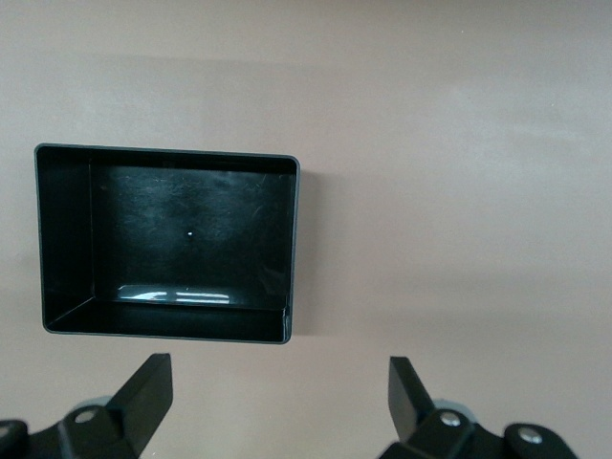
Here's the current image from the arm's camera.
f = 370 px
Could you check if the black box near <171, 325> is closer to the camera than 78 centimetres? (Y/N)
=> Y.
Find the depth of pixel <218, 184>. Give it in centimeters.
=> 54.3 centimetres.
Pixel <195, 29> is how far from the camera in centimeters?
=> 52.5 centimetres.
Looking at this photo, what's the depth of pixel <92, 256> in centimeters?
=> 54.8 centimetres.
